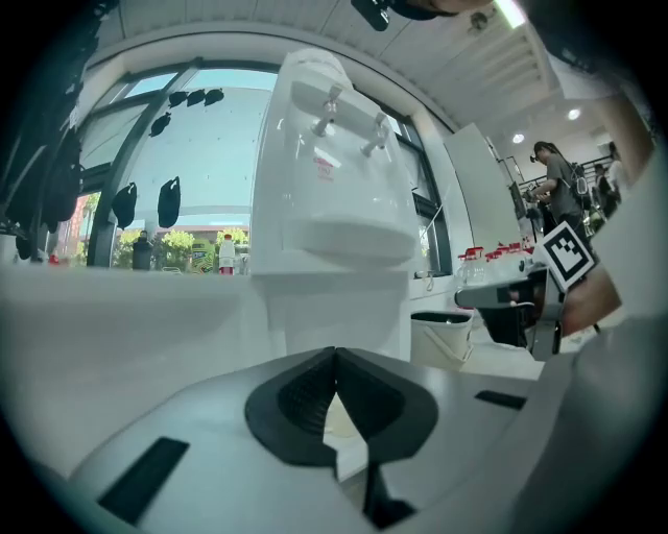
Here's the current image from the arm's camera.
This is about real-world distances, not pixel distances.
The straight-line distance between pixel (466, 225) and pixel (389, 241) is 1645mm.
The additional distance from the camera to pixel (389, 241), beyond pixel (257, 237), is 54mm.
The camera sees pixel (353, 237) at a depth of 168mm.
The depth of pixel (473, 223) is 1181mm.
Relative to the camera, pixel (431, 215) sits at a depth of 1411mm.
